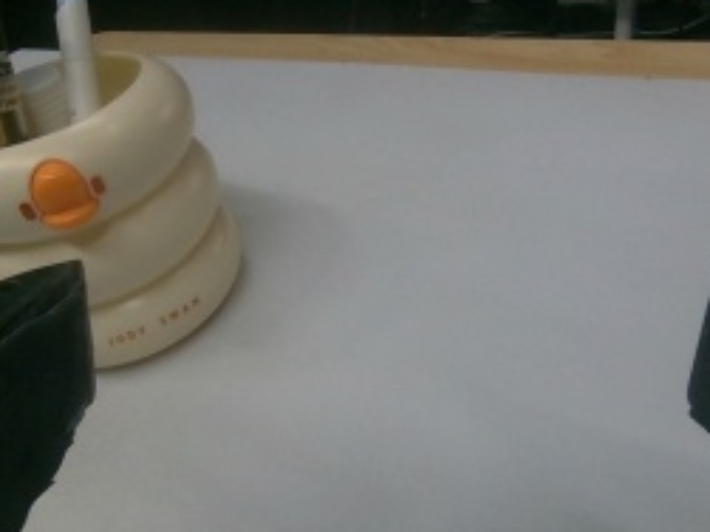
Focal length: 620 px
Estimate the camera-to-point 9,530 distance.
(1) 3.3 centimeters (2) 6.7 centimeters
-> 2
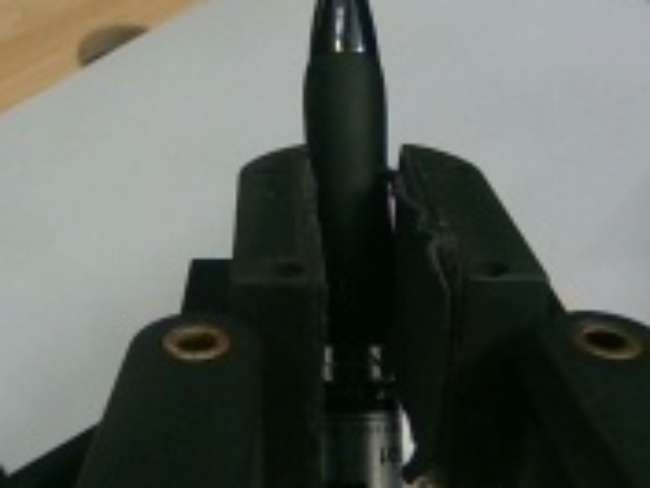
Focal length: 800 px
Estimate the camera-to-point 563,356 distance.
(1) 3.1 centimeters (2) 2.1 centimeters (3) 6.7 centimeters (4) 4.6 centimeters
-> 3
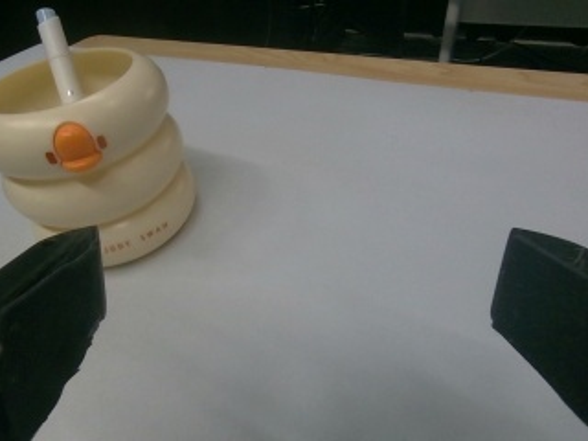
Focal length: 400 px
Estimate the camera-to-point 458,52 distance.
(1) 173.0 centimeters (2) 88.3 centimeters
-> 1
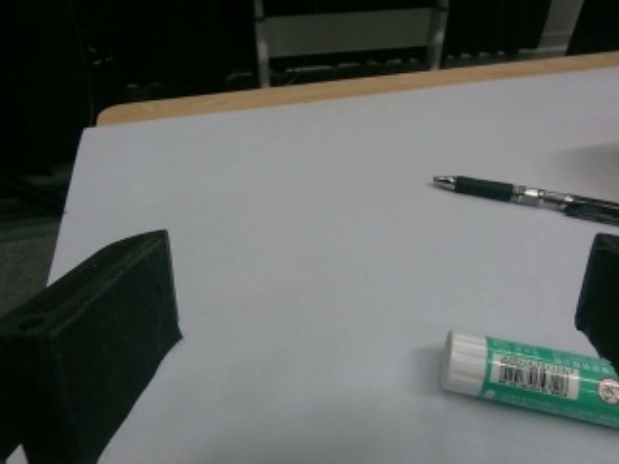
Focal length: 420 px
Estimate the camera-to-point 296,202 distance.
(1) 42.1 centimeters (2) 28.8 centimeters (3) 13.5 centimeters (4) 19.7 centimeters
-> 2
